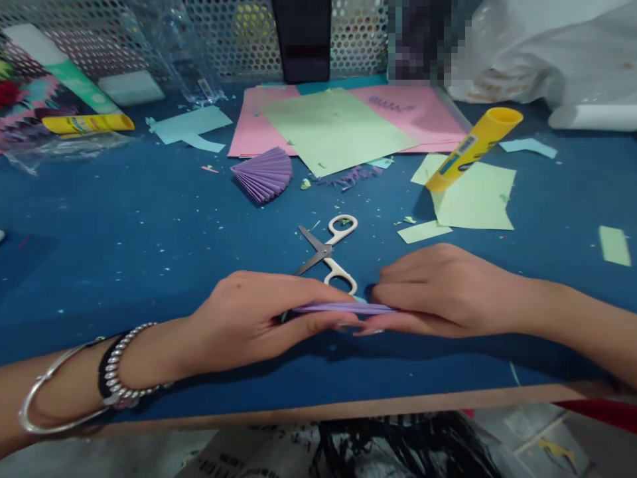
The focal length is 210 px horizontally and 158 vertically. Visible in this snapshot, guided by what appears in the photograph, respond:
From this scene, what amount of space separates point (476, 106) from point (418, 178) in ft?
0.74

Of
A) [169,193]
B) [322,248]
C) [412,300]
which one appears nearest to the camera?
[412,300]

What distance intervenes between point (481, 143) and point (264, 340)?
0.24 m

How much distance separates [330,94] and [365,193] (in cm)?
25.4

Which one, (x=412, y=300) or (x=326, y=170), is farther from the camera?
(x=326, y=170)

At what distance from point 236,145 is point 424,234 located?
28.0 cm

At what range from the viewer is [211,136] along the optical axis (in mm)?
292

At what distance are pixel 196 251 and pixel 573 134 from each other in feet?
1.70

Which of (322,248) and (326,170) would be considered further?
(326,170)

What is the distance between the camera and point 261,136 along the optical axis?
0.29 meters

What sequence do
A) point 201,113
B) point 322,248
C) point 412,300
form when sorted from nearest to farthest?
point 412,300, point 322,248, point 201,113

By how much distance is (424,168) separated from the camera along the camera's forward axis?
0.836 feet

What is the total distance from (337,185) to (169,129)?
0.899 ft

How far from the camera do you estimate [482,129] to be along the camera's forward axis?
15.8cm

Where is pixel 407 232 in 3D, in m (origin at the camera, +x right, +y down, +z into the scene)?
(0.091, -0.008, 0.212)

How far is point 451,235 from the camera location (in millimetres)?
210

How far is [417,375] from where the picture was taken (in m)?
0.15

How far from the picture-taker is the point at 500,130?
0.15m

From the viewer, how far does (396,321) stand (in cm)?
11.9

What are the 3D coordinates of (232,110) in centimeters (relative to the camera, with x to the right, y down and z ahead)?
(-13.2, -26.2, 32.0)

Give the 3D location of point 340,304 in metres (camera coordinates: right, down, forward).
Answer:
(0.013, 0.051, 0.122)

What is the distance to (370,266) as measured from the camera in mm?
193
